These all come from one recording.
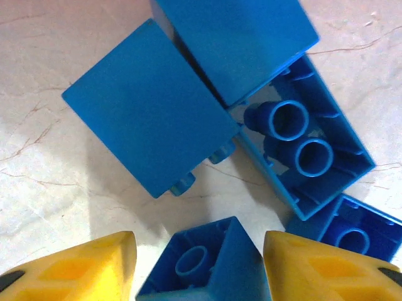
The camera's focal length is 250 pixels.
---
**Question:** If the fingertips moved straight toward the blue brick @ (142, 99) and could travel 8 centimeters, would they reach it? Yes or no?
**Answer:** Yes

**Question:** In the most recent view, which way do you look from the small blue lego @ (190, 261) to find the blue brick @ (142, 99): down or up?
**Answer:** Up

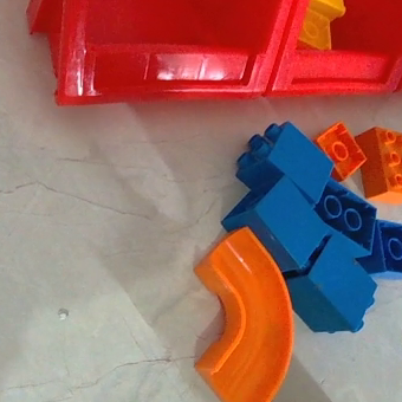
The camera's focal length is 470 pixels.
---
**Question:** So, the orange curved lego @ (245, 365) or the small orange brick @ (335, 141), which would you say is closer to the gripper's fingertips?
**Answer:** The orange curved lego

